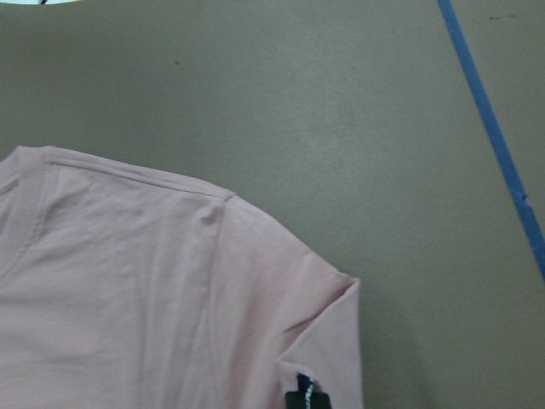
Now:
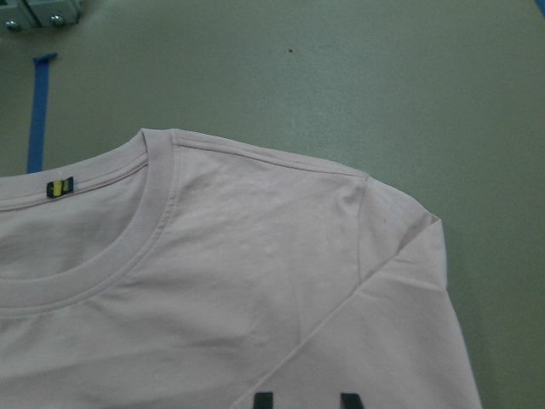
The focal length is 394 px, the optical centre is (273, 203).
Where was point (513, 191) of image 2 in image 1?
[375, 211]
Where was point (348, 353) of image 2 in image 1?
[187, 372]
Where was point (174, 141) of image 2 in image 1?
[47, 159]
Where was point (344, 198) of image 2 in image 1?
[203, 219]
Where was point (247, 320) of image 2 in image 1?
[96, 339]
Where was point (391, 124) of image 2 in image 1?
[264, 141]
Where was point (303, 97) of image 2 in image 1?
[181, 112]
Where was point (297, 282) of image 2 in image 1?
[149, 302]
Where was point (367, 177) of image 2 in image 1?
[229, 197]
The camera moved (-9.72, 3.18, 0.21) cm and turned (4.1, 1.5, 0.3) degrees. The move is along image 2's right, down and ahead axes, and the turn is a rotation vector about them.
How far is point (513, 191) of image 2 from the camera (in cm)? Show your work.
Same point in image 1: (375, 211)
Lens distortion: small
Corrected for the turn = (375, 211) rotated by (-4.1, -1.5, -0.3) degrees = (365, 239)
Disparity in x = 365 − 513 = -148 px
Pixels from centre = 365 − 273 = 92 px
Depth = (focal length × move right − pixels from centre × move ahead) ÷ disparity = (394 × (-9.72) − 92 × 0.21) ÷ (-148) = (-3829.68 − 19.32) ÷ (-148) = -3849 ÷ (-148) = 26.0 cm
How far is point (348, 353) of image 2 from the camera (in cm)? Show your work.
Same point in image 1: (187, 372)
Lens distortion: small
Corrected for the turn = (187, 372) rotated by (-4.1, -1.5, -0.3) degrees = (174, 408)
Disparity in x = 174 − 348 = -174 px
Pixels from centre = 174 − 273 = -99 px
Depth = (focal length × move right − pixels from centre × move ahead) ÷ disparity = (394 × (-9.72) − (-99) × 0.21) ÷ (-174) = (-3829.68 − (-20.79)) ÷ (-174) = -3808.89 ÷ (-174) = 21.9 cm
